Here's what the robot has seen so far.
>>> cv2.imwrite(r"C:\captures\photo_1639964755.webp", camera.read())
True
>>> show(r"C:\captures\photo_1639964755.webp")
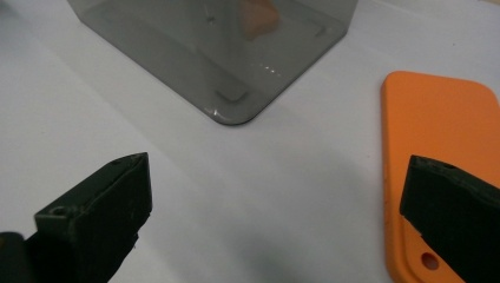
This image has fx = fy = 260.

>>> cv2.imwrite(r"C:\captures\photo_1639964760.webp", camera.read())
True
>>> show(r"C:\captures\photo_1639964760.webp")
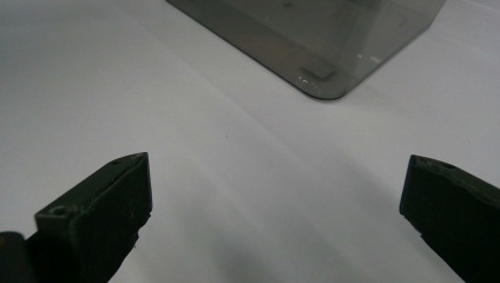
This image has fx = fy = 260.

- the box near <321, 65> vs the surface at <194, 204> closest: the surface at <194, 204>
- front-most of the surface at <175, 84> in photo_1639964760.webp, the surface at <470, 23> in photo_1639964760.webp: the surface at <175, 84> in photo_1639964760.webp
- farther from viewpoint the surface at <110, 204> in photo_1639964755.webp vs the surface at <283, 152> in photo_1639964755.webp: the surface at <283, 152> in photo_1639964755.webp
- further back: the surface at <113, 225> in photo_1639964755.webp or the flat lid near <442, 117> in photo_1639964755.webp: the flat lid near <442, 117> in photo_1639964755.webp
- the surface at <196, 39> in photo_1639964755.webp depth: 23.0 cm
